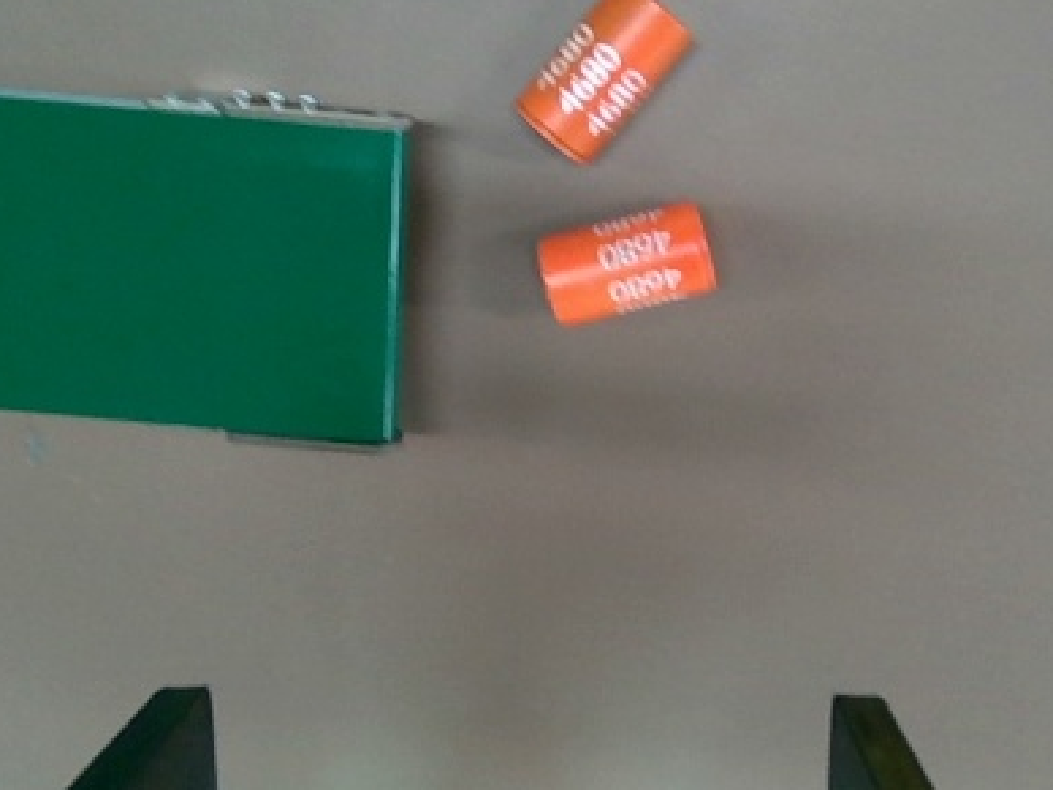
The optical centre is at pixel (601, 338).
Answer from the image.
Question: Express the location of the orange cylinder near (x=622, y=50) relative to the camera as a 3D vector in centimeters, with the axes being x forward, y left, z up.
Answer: [47.9, -1.0, 13.2]

